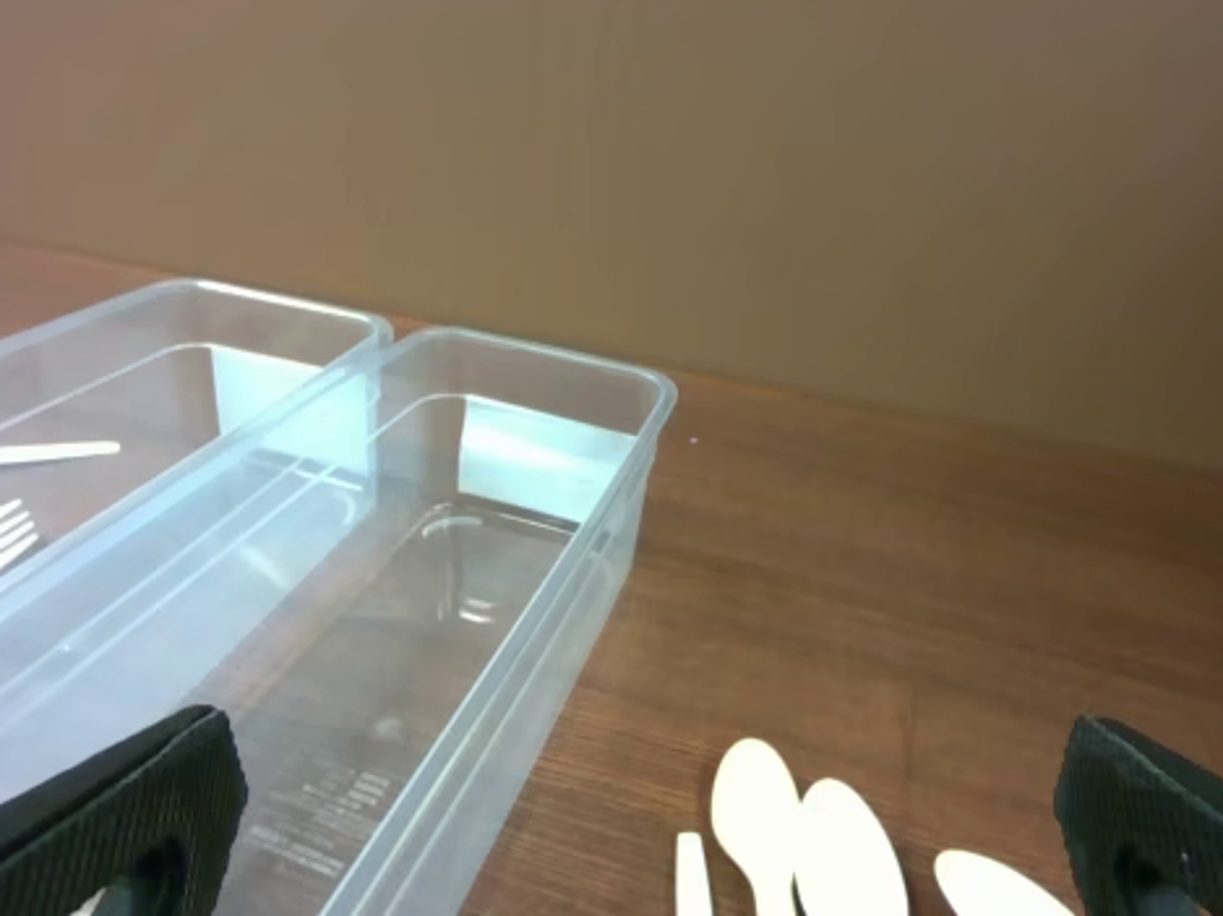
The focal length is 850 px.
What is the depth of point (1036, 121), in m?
0.51
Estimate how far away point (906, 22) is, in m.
0.50
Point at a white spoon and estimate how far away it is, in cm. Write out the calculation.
Pixel: (752, 799)
Edges: (713, 827), (794, 827)
Apparent size = 794 − 713 = 81 px
Real size ≈ 2.8 cm
Depth = focal length × real size ÷ apparent size = 850 × 2.8 ÷ 81 = 29.4 cm
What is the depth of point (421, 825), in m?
0.21
